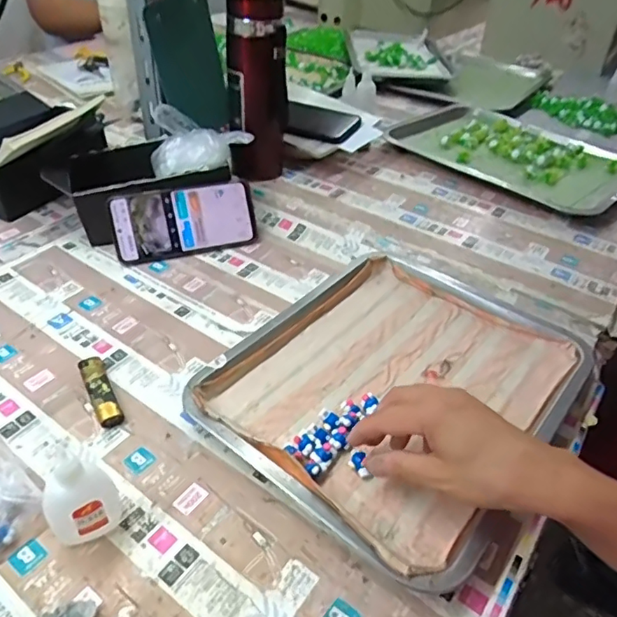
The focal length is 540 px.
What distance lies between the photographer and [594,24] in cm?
97.3

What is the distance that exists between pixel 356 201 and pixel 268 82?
7.05 inches

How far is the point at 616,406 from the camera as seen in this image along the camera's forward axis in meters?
1.228

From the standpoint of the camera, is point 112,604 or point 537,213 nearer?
point 112,604

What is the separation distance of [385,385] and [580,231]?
33.1cm

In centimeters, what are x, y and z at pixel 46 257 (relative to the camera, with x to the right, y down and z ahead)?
(-29.7, -5.7, 61.1)

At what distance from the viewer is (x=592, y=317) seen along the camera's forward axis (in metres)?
0.529

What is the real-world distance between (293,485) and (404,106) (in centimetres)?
74.2

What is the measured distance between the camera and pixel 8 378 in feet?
1.563

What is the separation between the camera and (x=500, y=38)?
3.895 feet

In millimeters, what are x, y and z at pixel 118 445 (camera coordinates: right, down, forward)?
(-152, 109, 431)

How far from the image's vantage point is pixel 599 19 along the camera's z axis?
3.147ft

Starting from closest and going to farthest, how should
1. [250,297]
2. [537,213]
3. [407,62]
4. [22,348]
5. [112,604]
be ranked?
[112,604], [22,348], [250,297], [537,213], [407,62]

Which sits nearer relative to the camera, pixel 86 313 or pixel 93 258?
pixel 86 313

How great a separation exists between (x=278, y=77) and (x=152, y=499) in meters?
0.493

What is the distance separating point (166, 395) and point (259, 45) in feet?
1.349

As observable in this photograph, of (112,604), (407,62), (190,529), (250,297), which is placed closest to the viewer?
(112,604)

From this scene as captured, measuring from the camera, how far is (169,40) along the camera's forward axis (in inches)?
24.96

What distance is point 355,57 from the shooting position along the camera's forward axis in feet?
3.432

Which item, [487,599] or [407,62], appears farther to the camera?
[407,62]

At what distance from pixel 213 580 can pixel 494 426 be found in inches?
8.25

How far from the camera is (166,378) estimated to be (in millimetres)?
487

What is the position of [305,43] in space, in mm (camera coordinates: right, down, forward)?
(-7, -552, 1122)
